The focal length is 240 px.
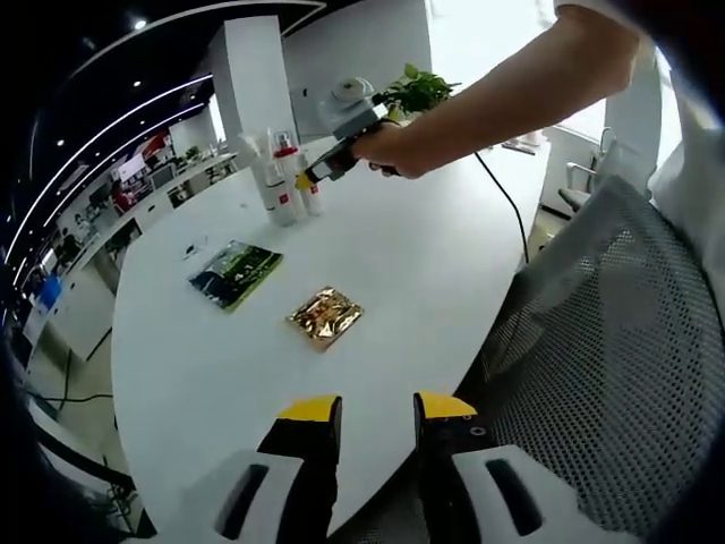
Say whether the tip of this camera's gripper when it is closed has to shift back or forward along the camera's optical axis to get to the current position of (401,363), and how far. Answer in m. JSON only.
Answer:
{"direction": "forward", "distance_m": 0.077}

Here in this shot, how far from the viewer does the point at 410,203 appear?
416mm

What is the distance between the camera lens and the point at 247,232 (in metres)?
0.41

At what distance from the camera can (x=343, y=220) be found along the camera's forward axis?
389mm

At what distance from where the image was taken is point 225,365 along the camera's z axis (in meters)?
0.21

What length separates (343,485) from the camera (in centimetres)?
12.9

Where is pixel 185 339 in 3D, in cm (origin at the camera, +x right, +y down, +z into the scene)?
(-24.8, 6.9, 23.6)

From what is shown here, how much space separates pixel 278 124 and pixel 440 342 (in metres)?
3.02

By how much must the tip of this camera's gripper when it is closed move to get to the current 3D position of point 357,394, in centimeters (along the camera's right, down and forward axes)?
(-1.1, 3.9, 6.0)

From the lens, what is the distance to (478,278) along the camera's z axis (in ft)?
0.87

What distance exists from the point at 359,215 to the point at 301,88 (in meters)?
3.54

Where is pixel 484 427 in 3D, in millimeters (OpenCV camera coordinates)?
(43, 55, 74)

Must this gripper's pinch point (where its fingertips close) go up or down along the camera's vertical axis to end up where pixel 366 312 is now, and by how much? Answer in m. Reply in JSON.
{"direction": "up", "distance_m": 0.024}

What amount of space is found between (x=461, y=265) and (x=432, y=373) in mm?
149

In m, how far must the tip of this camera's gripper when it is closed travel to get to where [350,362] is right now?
0.09

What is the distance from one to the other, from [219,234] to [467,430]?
53.9 cm

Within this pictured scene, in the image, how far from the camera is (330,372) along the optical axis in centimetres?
20.1

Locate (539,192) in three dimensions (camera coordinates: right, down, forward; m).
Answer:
(0.409, -0.235, 0.455)

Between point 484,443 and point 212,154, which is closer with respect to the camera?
point 484,443

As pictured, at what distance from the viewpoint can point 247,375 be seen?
0.658ft

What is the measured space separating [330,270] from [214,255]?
24.7 centimetres

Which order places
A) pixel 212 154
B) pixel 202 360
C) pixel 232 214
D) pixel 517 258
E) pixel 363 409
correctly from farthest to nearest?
pixel 212 154 > pixel 232 214 > pixel 517 258 > pixel 202 360 > pixel 363 409

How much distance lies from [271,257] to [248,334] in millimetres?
135

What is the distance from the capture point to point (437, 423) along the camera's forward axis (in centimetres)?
8.2

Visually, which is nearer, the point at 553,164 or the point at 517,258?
the point at 517,258

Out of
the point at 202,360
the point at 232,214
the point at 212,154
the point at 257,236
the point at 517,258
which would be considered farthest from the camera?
the point at 212,154

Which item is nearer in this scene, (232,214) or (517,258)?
(517,258)
